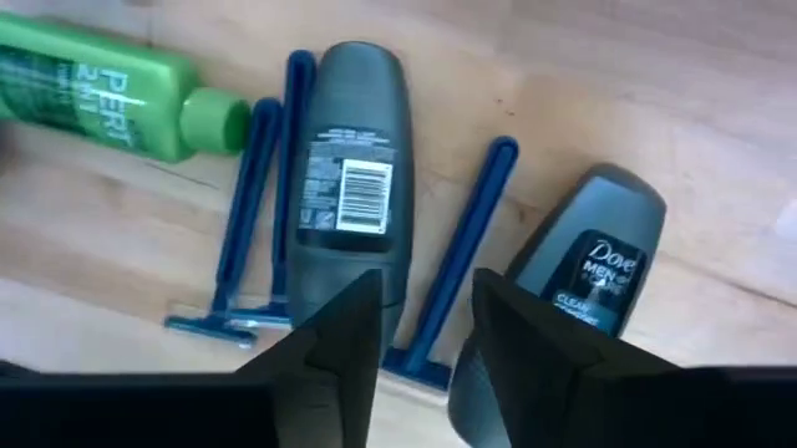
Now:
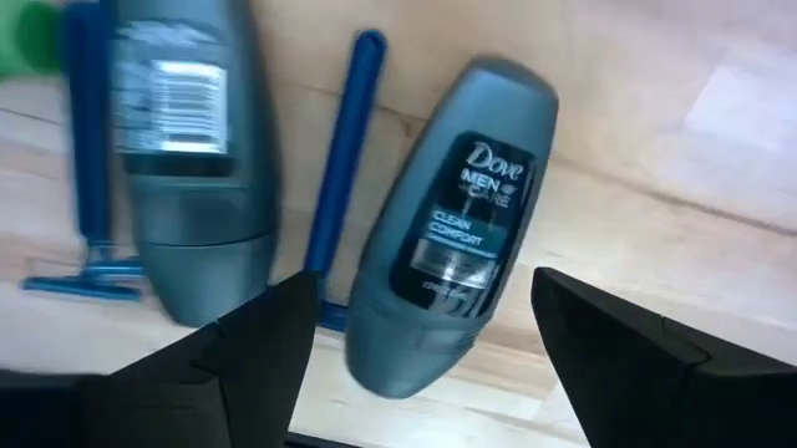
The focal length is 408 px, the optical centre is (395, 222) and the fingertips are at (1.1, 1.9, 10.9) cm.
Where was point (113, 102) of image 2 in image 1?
[303, 188]
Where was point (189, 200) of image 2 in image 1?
[348, 270]
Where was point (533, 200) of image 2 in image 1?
[639, 289]
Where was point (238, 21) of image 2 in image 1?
[403, 129]
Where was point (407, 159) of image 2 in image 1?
[531, 245]
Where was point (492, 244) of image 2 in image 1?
[605, 325]
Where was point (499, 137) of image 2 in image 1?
[617, 236]
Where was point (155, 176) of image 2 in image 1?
[323, 248]
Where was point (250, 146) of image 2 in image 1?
[402, 228]
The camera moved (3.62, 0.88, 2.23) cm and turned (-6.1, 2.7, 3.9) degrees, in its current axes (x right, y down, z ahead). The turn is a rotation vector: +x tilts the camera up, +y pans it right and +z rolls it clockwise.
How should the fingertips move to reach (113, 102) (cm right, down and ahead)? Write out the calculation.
Match in image 1: (303, 188)
Lens distortion: small
Corrected for the turn = (303, 188) rotated by (6.1, -2.7, -3.9) degrees = (277, 150)
Shift in x = 277 - 113 = 164 px
Pixels from centre = 277 - 395 = -118 px
Depth = (focal length * move right - pixels from centre * move ahead) / shift = (408 * 3.62 - (-118) * 2.23) / 164 = (1476.96 - (-263.14)) / 164 = 1740.1 / 164 = 10.6 cm
Right of the camera = (x - centre x) * depth / focal length = (113 - 395) * 10.6 / 408 = -7.3 cm
Down from the camera = (y - centre y) * depth / focal length = (102 - 222) * 10.6 / 408 = -3.1 cm
From the fingertips = (right, down, depth) - fingertips = (-7.3, -3.1, 10.6) - (1.1, 1.9, 10.9) = (-8.4, -5.0, -0.3) cm
Between the fingers? no
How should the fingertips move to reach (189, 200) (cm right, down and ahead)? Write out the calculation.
Match in image 1: (348, 270)
Lens distortion: small
Corrected for the turn = (348, 270) rotated by (6.1, -2.7, -3.9) degrees = (331, 230)
Shift in x = 331 - 189 = 142 px
Pixels from centre = 331 - 395 = -64 px
Depth = (focal length * move right - pixels from centre * move ahead) / shift = (408 * 3.62 - (-64) * 2.23) / 142 = (1476.96 - (-142.72)) / 142 = 1619.68 / 142 = 11.4 cm
Right of the camera = (x - centre x) * depth / focal length = (189 - 395) * 11.4 / 408 = -5.8 cm
Down from the camera = (y - centre y) * depth / focal length = (200 - 222) * 11.4 / 408 = -0.6 cm
From the fingertips = (right, down, depth) - fingertips = (-5.8, -0.6, 11.4) - (1.1, 1.9, 10.9) = (-6.9, -2.5, 0.5) cm
Between the fingers? no
